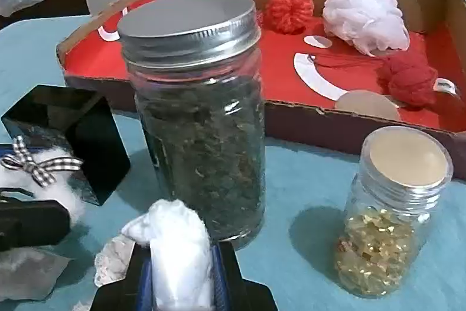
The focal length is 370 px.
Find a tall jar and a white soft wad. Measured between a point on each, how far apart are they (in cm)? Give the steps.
Tall jar: at (198, 122), depth ≈ 14.2 cm
White soft wad: at (181, 275), depth ≈ 10.4 cm
Offset across the image ≈ 5.0 cm
Depth offset = 14.2 − 10.4 = 3.8 cm
Distance = √(offset across the image² + depth offset²) = √(5.0² + 3.8²) = 6.3 cm
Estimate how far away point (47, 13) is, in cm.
151.1
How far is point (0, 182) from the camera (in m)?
0.152
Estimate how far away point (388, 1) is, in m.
0.308
